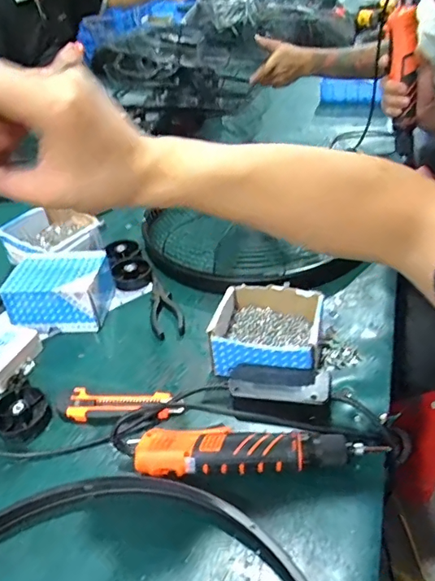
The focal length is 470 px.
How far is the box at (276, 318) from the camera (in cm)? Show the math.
Opposite edges: (206, 330), (320, 330)
Actual size across the view ~ 15.0 cm
Size in pixels = 320 - 206 = 114 px
Distance = focal length * actual size / size in pixels = 470 * 15.0 / 114 = 61.8 cm
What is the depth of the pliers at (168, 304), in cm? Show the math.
Opposite edges: (152, 274), (165, 337)
Actual size across the view ~ 10.1 cm
Size in pixels = sqrt((165 - 152)**2 + (337 - 274)**2) = 64 px
Distance = focal length * actual size / size in pixels = 470 * 10.1 / 64 = 74.2 cm
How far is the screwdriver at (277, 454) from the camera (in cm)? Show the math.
Opposite edges: (133, 454), (388, 446)
Actual size across the view ~ 27.8 cm
Size in pixels = sqrt((388 - 133)**2 + (454 - 446)**2) = 255 px
Distance = focal length * actual size / size in pixels = 470 * 27.8 / 255 = 51.2 cm
